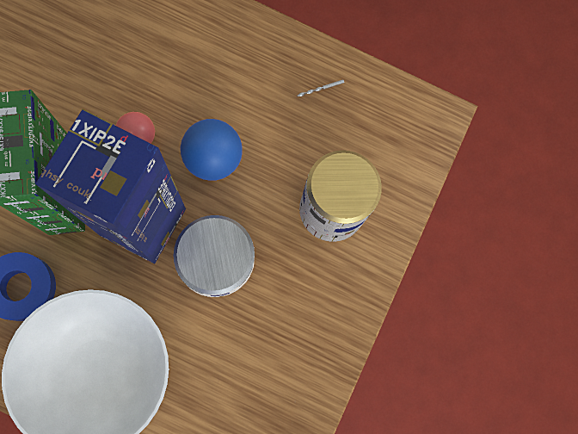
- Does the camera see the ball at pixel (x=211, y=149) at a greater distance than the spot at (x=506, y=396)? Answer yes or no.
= No
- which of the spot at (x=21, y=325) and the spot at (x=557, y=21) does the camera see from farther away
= spot at (x=557, y=21)
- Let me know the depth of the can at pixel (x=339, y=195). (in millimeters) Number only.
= 639
